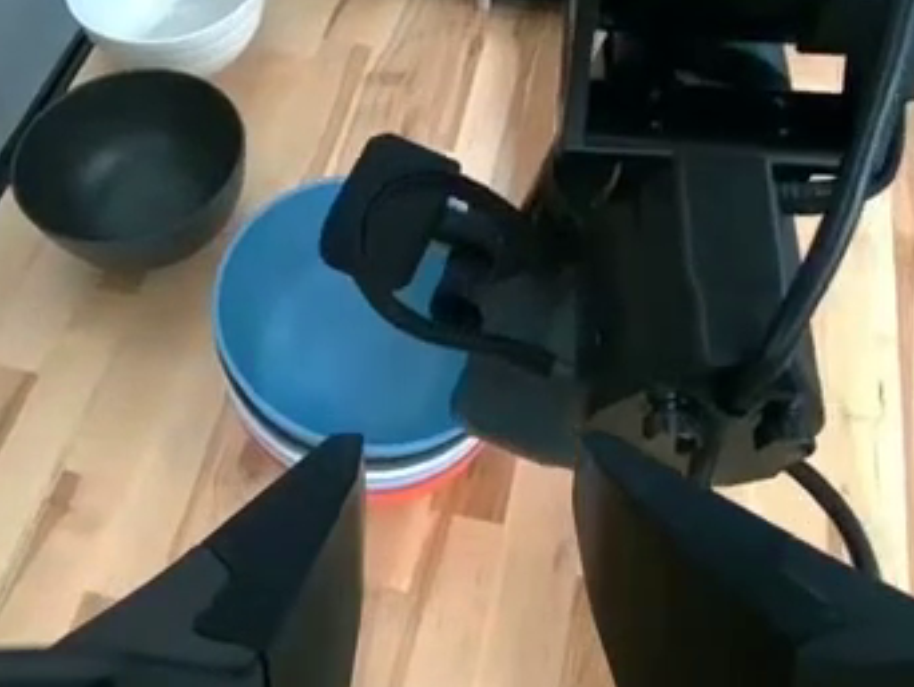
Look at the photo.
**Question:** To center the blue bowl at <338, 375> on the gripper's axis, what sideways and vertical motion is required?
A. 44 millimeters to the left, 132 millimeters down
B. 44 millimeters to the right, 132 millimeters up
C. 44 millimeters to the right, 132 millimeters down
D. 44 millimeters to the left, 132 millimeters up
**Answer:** A

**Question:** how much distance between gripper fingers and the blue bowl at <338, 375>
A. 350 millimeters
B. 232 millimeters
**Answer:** A

